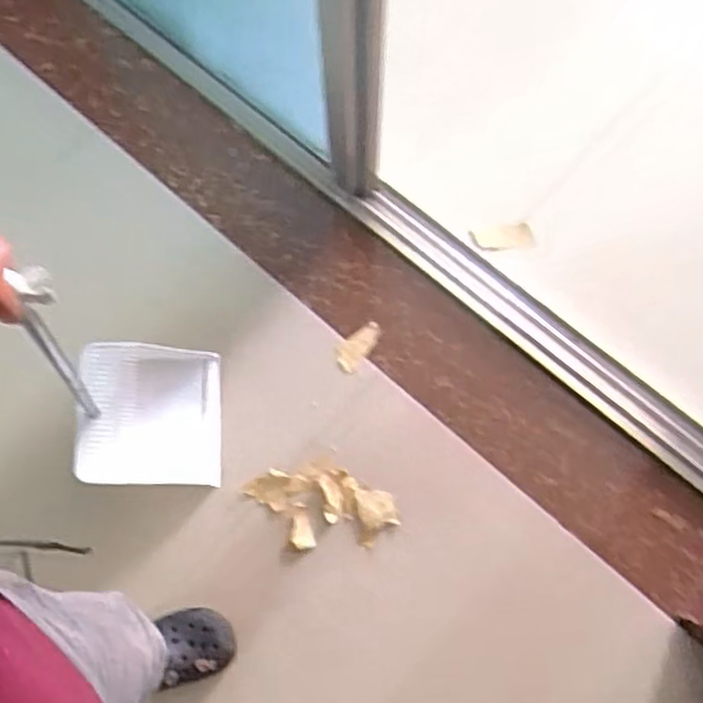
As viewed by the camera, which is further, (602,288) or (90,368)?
(602,288)

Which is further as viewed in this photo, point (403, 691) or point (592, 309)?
point (592, 309)

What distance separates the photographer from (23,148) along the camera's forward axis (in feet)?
5.01

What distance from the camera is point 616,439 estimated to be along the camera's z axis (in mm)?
1226

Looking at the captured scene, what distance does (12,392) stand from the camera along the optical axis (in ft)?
3.45

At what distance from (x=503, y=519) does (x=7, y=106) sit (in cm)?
129.6

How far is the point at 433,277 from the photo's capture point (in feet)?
4.31

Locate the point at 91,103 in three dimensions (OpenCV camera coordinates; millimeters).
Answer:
(-528, -503, 1459)

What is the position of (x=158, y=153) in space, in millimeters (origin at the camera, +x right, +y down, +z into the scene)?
(-369, -378, 1373)

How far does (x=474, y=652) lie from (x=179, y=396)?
0.65m

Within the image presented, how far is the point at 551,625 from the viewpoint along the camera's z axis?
116.5cm

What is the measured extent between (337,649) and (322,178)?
2.797ft

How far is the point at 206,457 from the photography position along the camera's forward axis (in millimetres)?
1209

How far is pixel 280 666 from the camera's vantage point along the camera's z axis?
1201mm

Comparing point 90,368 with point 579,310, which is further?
point 579,310

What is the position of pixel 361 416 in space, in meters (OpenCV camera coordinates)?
(0.018, 0.115, 1.267)

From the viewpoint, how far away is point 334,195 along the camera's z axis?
1375 mm

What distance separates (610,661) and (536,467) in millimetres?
319

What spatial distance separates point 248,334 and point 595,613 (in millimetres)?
762

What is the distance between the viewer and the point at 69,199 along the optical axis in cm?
151.2

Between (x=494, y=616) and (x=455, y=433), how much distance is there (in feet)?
1.01
